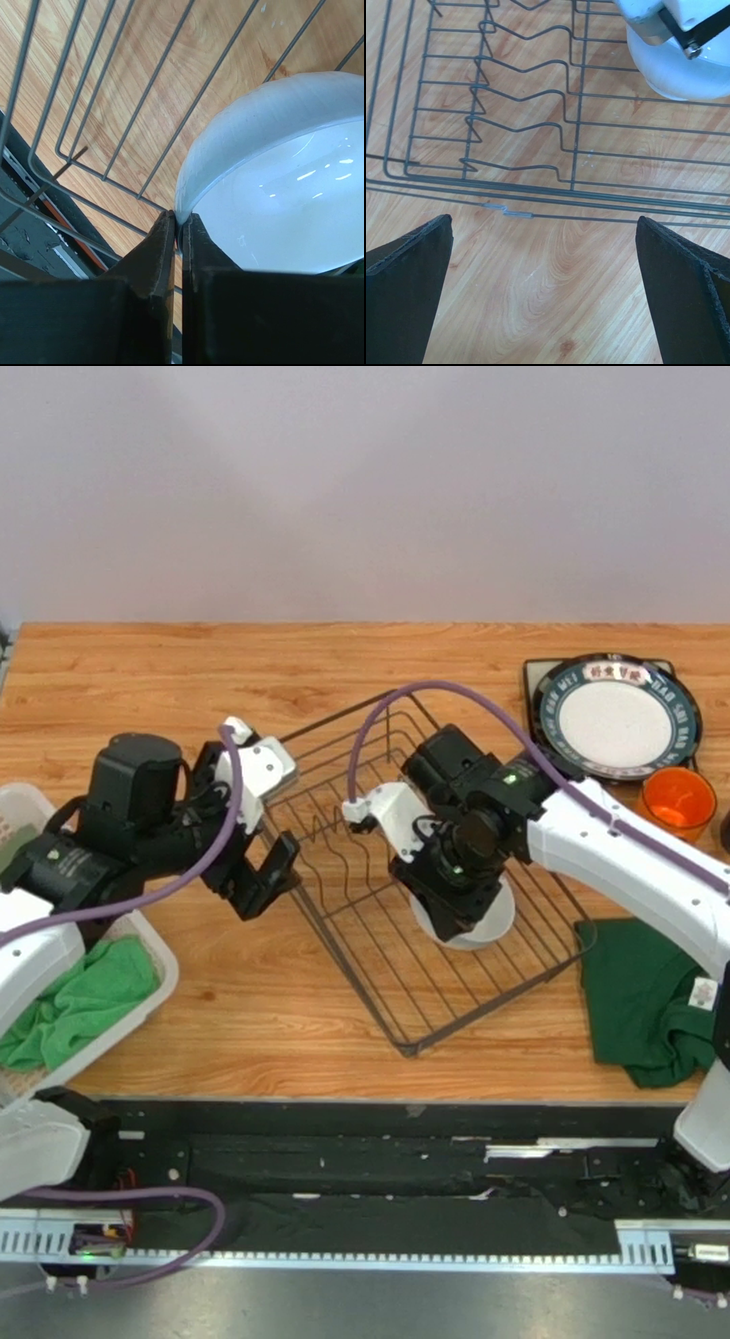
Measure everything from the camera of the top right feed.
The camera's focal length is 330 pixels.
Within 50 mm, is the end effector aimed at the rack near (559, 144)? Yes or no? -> No.
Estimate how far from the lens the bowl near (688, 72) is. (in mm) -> 242 mm.
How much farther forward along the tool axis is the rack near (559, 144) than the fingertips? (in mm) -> 179 mm.
